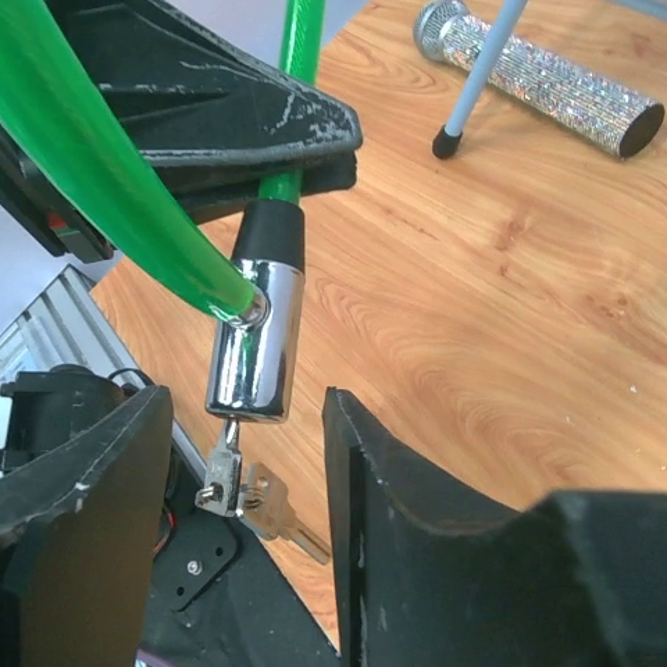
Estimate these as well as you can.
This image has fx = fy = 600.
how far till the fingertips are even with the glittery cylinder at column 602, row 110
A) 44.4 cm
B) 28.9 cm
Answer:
B
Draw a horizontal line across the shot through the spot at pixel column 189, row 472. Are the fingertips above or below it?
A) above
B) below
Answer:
A
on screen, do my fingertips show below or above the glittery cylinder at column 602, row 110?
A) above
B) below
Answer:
B
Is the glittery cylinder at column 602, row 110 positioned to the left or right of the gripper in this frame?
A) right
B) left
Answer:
A
